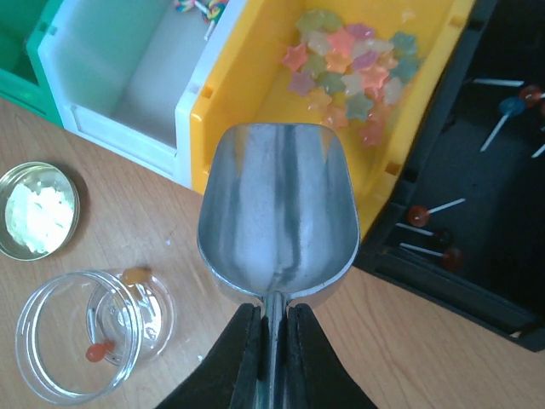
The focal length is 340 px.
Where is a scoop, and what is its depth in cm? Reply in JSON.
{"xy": [278, 229], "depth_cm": 11.9}
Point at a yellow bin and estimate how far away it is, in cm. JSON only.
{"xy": [244, 89], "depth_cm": 22.7}
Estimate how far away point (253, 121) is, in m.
0.266
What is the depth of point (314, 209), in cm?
12.4
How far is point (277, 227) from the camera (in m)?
0.120
